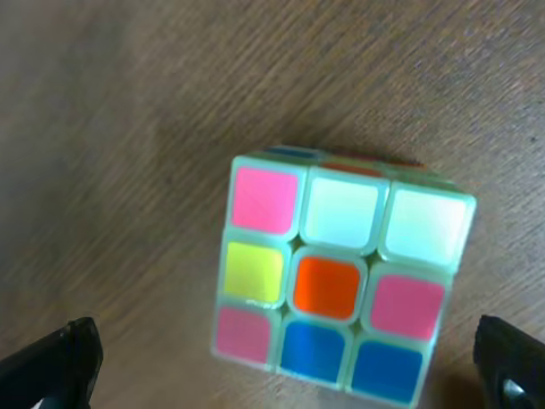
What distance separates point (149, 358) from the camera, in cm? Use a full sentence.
From the lens, point (149, 358) is about 17.9 cm away.

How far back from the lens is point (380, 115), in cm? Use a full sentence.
Along the camera's viewing axis, point (380, 115) is 13.2 cm out.

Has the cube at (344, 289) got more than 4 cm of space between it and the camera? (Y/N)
Y

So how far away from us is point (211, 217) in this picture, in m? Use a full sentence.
The distance from the camera to point (211, 217) is 0.156 m.

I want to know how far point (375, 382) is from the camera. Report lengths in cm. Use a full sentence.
Along the camera's viewing axis, point (375, 382) is 9.1 cm out.

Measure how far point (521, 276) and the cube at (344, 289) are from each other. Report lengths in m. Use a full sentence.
In the real scene, point (521, 276) and the cube at (344, 289) are separated by 0.085 m, point to point.

